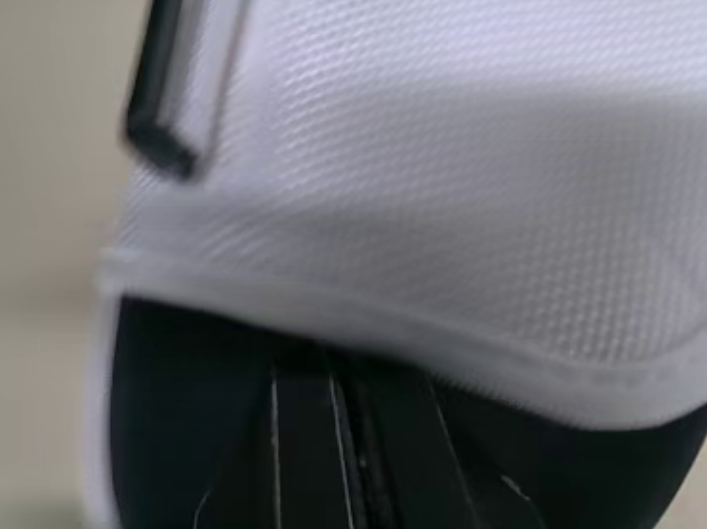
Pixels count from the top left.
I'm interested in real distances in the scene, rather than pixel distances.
Distance of the point at (534, 12) relative to the point at (418, 510)?
Answer:
approx. 2.3 inches
Please tell me the depth of the point at (460, 58) as seen from the camera.
Answer:
approx. 3.5 inches
Can you estimate how far the point at (105, 370) is from the point at (246, 240)?
Answer:
approx. 1.3 inches
please estimate depth for the point at (418, 510)
Answer:
approx. 2.5 inches
camera to the point at (246, 240) distance pls
Answer:
approx. 3.2 inches
